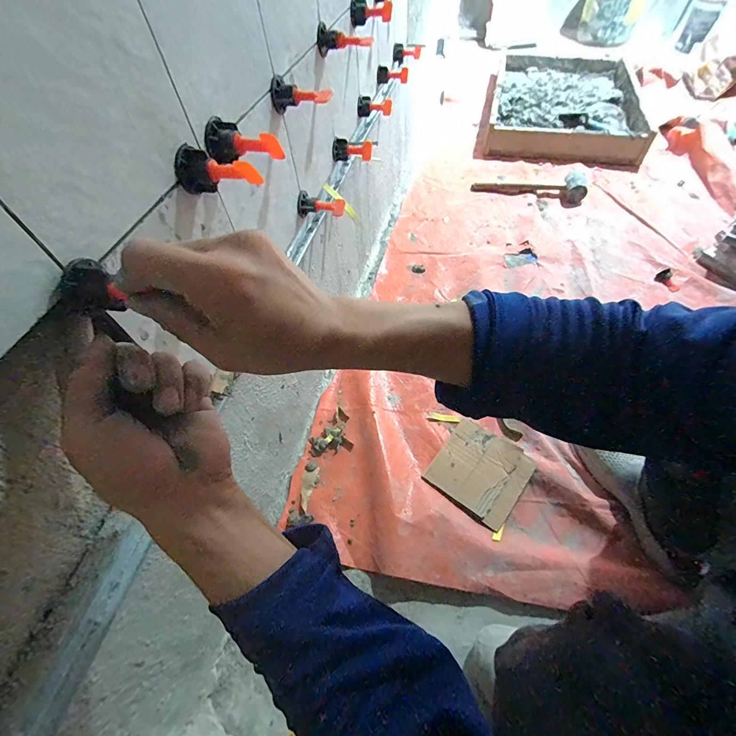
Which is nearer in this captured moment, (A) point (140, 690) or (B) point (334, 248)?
(A) point (140, 690)

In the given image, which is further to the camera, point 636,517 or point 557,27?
point 557,27

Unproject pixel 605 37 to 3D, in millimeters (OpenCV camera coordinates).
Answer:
(1222, -1698, 1839)

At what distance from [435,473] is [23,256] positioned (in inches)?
23.88

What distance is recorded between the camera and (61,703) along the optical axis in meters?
0.257

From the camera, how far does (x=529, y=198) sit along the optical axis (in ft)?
3.744

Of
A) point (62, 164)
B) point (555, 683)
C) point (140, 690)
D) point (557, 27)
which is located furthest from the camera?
point (557, 27)

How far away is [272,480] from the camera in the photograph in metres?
0.592

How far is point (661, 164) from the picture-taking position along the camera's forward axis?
118.6cm

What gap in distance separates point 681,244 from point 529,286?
0.491m

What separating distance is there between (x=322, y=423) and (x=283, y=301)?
55.7cm

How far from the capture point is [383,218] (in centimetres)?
106.1

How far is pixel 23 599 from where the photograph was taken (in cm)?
22.8

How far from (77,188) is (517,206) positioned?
1.192 m

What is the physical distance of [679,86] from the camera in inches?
59.59

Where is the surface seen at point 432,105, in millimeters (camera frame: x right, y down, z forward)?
(279, -1142, 1556)

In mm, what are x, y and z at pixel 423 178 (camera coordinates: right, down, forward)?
(193, -658, 1241)

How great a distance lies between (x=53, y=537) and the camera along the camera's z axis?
0.243m

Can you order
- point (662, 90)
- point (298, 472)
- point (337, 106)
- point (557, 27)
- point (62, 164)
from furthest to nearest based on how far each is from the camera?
1. point (557, 27)
2. point (662, 90)
3. point (298, 472)
4. point (337, 106)
5. point (62, 164)

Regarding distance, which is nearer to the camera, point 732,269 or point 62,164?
point 62,164

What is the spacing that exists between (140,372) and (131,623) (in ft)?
0.903

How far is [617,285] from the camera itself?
0.907 metres

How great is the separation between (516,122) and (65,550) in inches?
64.42
